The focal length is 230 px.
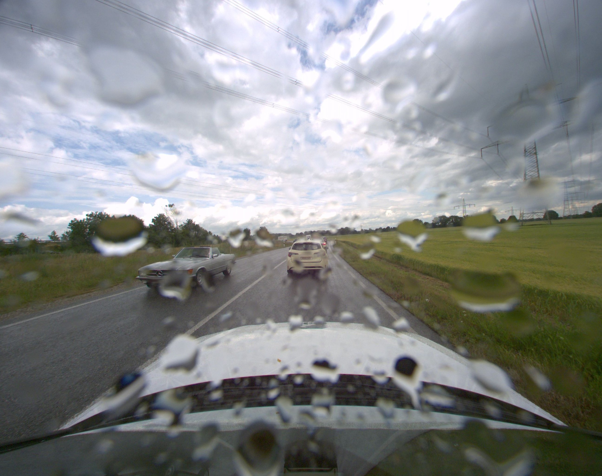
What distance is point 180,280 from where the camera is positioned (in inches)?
283

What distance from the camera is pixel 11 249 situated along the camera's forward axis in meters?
36.6

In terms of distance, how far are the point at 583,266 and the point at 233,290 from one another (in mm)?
14868

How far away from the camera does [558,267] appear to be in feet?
33.0

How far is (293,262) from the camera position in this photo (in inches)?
348

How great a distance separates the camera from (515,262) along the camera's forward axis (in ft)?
38.6

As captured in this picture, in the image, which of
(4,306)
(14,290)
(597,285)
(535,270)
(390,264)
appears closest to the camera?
(4,306)

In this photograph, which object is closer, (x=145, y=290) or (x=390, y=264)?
(x=145, y=290)

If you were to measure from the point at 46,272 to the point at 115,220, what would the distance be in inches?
2788

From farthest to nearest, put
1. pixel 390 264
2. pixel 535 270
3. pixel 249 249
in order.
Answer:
1. pixel 249 249
2. pixel 390 264
3. pixel 535 270

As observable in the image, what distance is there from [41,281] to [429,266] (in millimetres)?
17297

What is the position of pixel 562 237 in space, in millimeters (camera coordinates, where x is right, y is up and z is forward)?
(32679, -134, 28580)

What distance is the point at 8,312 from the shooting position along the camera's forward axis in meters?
5.21

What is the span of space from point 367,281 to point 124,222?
8274 cm

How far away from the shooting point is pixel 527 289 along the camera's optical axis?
664 centimetres

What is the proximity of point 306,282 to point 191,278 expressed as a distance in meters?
3.90

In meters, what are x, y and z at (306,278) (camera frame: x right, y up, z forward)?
(0.04, -1.57, 8.65)

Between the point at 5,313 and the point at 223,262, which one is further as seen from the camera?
the point at 223,262

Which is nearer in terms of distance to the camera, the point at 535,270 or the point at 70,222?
the point at 535,270

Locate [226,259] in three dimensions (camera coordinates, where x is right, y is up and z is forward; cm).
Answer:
(-323, -91, 923)

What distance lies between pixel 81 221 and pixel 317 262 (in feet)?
260

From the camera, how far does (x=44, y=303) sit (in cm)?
610

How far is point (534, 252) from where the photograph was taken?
15.9 meters
